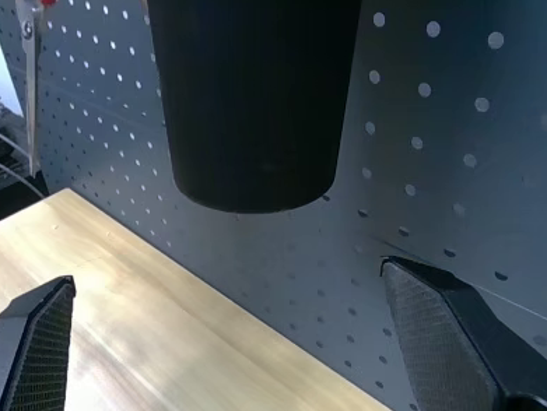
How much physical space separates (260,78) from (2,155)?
0.757m

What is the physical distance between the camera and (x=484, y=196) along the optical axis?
0.791 feet

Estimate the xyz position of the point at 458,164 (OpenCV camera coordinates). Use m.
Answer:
(0.076, -0.017, 0.245)

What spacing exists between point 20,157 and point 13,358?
822 mm

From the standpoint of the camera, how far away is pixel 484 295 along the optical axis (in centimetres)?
25.6

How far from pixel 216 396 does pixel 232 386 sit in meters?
0.014

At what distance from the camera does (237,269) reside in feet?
1.321

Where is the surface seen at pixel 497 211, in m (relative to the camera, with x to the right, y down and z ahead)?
(0.090, 0.003, 0.239)

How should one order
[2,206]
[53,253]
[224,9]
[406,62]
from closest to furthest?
[224,9]
[406,62]
[53,253]
[2,206]

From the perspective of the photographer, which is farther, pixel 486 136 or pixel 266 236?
pixel 266 236

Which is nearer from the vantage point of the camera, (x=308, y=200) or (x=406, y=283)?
(x=406, y=283)

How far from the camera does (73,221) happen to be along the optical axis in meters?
0.520

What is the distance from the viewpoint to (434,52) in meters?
0.237

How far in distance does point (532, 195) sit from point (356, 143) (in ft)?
0.280

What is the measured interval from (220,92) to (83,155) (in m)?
0.383

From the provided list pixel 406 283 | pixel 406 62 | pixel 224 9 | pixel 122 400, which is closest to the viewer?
pixel 406 283

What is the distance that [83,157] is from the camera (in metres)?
0.532

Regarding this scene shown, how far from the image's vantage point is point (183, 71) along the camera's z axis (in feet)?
0.628

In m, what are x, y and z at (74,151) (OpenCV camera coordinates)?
(-0.201, -0.055, 0.543)

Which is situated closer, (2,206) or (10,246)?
(10,246)

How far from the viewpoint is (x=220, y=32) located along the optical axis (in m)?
0.179

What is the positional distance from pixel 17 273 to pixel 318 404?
28.0 centimetres

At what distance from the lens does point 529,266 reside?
235 millimetres
